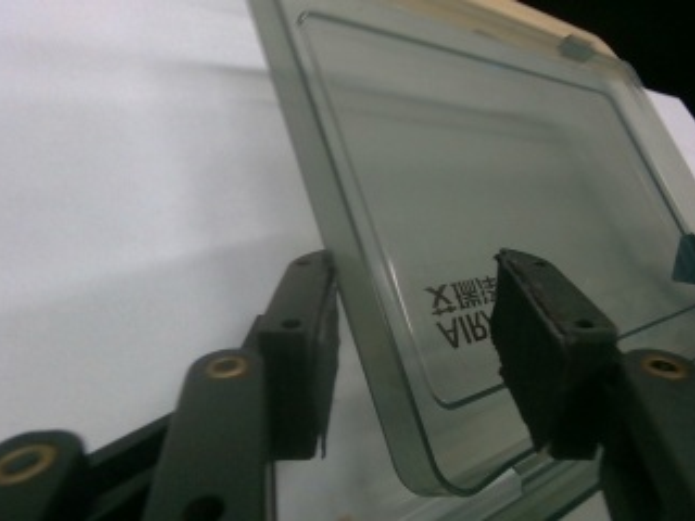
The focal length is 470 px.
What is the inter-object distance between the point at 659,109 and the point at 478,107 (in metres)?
0.285

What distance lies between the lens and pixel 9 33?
0.371ft

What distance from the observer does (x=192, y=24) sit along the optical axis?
0.145 meters

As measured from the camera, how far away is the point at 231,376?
0.214 ft

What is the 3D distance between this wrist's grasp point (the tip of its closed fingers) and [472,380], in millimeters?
26

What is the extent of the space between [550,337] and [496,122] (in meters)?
0.163

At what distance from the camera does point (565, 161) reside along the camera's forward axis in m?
0.232

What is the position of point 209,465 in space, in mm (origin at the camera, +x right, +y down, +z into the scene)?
(-14, 22, 50)

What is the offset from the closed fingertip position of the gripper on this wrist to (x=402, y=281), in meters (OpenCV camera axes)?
(-0.001, -0.002, 0.007)

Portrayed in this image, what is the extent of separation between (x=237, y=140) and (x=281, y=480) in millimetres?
88

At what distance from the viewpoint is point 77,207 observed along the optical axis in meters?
0.102

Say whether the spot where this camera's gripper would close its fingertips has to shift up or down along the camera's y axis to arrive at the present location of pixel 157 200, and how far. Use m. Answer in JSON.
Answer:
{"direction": "up", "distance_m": 0.021}

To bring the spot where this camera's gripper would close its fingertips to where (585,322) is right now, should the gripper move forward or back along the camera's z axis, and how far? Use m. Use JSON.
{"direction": "back", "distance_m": 0.041}

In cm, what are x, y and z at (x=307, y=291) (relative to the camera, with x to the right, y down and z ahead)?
(-0.7, 0.6, 8.5)

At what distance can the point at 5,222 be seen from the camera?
93 mm

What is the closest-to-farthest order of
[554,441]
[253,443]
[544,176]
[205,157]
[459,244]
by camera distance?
1. [253,443]
2. [554,441]
3. [205,157]
4. [459,244]
5. [544,176]

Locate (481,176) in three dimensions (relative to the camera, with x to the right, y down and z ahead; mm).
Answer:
(53, -33, 185)

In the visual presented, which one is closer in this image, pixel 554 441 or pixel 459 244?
pixel 554 441

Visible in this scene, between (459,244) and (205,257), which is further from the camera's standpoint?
(459,244)

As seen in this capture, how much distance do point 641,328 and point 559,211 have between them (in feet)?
0.199

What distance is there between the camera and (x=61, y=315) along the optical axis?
0.297 ft

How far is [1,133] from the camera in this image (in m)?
0.101

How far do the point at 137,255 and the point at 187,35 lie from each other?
3.01 inches

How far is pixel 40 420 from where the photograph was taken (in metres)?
0.081

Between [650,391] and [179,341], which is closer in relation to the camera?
[650,391]

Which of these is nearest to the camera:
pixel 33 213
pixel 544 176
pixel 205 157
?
pixel 33 213

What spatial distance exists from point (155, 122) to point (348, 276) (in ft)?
0.212
